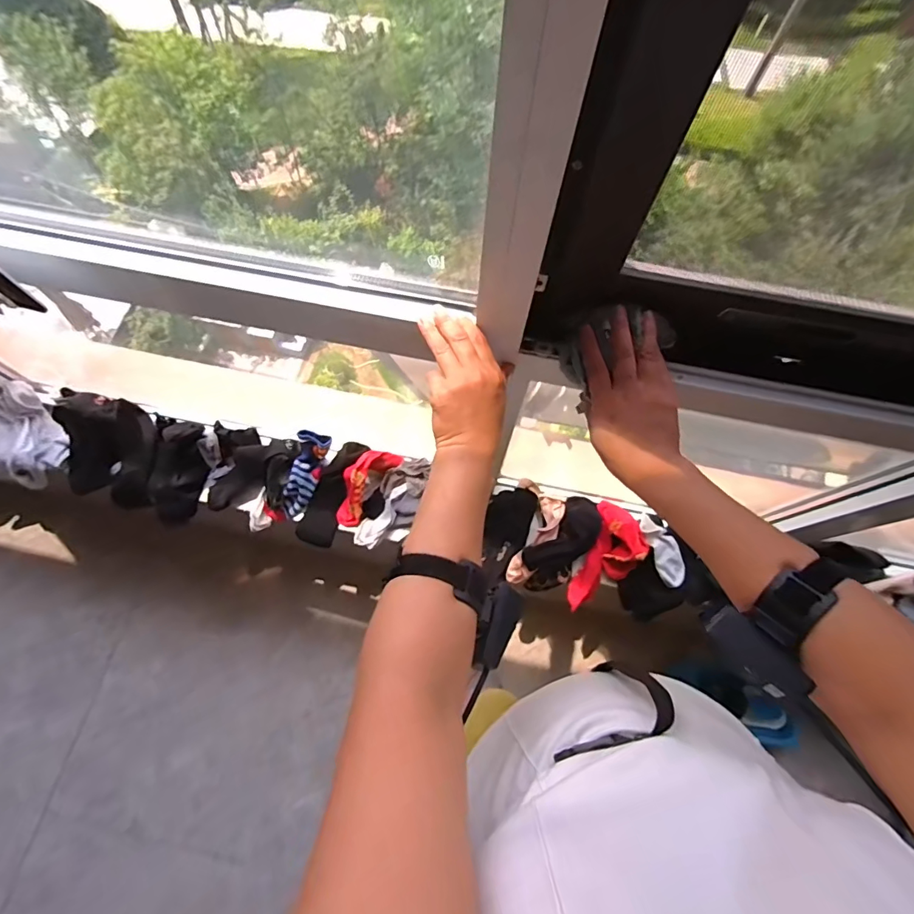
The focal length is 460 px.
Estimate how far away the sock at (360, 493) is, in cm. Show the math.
Opposite edges: (388, 452), (337, 523)
Physical size ≈ 18.0 cm
Apparent size = √((388 − 337)² + (523 − 452)²) = 87 px
Depth = focal length × physical size ÷ apparent size = 460 × 18.0 ÷ 87 = 95.2 cm
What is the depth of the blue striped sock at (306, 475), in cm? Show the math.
Opposite edges: (315, 432), (292, 520)
Physical size ≈ 19.0 cm
Apparent size = √((315 − 292)² + (520 − 432)²) = 91 px
Depth = focal length × physical size ÷ apparent size = 460 × 19.0 ÷ 91 = 96.0 cm
